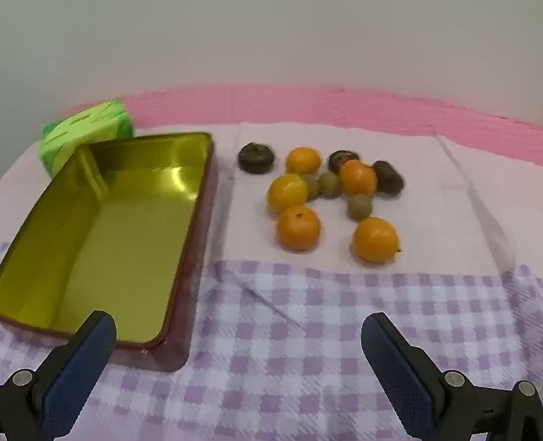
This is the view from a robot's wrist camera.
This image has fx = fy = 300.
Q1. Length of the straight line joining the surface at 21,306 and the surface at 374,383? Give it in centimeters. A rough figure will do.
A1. Roughly 31 cm.

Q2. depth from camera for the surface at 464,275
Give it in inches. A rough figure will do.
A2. 9 in from the camera.

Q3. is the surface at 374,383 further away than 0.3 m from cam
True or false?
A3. false

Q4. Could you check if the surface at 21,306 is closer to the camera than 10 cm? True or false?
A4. false

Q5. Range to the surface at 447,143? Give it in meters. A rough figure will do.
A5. Roughly 0.39 m.

